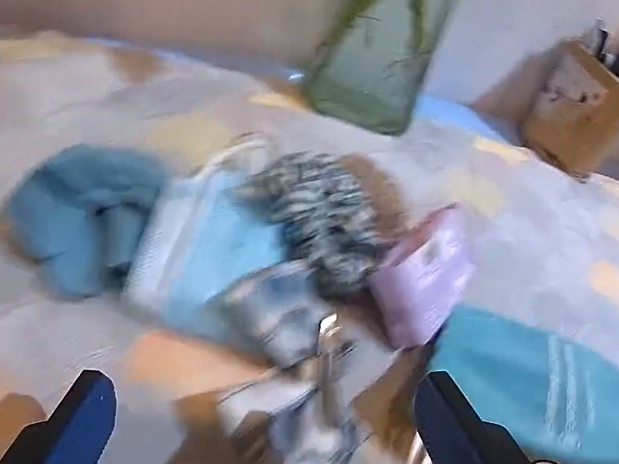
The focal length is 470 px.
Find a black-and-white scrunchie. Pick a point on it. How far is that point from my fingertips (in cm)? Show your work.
Where the fingertips would meet: at (259, 373), depth ≈ 13.1 cm
Black-and-white scrunchie: at (320, 216), depth ≈ 20.0 cm
Forward = object depth − fingertip depth = 20.0 − 13.1 = 6.9 cm
Right of the fingertips ≈ 2.6 cm
Down from the fingertips ≈ -5.0 cm
Distance = √(forward² + right² + down²) = √(6.9² + 2.6² + (-5.0)²) = 8.9 cm
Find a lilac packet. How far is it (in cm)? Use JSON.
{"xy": [427, 277], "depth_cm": 20.0}
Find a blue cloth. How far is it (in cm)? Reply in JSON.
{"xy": [84, 216], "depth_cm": 19.4}
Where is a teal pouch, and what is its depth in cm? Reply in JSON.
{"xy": [549, 398], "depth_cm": 16.1}
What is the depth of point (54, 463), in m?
0.075
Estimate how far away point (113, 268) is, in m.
0.184
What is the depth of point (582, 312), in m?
0.266
